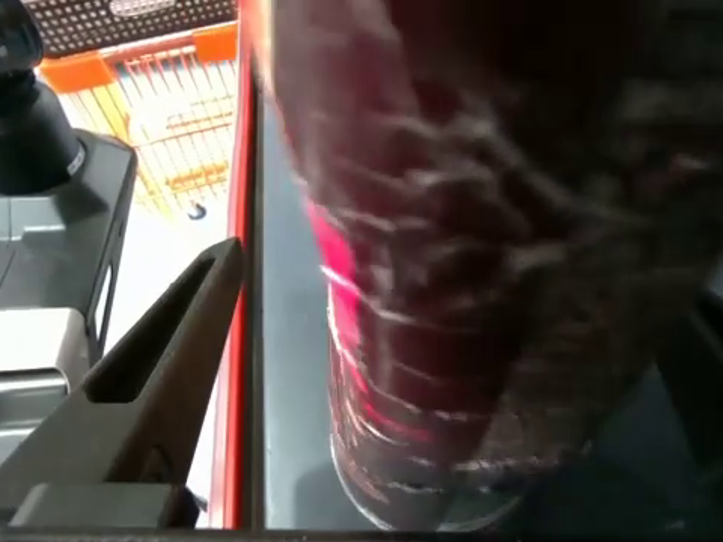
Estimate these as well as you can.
* **distance between the spot at pixel (330, 488) and the spot at pixel (312, 342) (metres):** 0.054
* **more remote of the spot at pixel (280, 471) and the spot at pixel (68, 24):** spot at pixel (68, 24)
* **dist the spot at pixel (137, 53) to the spot at pixel (280, 471) (metres):** 0.648
* **camera range to the spot at pixel (330, 488) (metres):** 0.158
